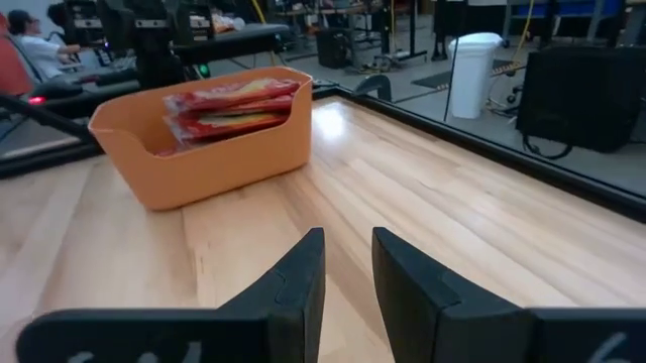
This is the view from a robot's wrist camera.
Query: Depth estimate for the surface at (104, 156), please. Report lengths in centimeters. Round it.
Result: That's 62 cm.
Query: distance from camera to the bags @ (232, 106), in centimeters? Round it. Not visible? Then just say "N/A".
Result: About 43 cm from the camera.
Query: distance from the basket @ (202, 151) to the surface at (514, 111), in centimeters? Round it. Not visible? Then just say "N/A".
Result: It's about 286 cm.
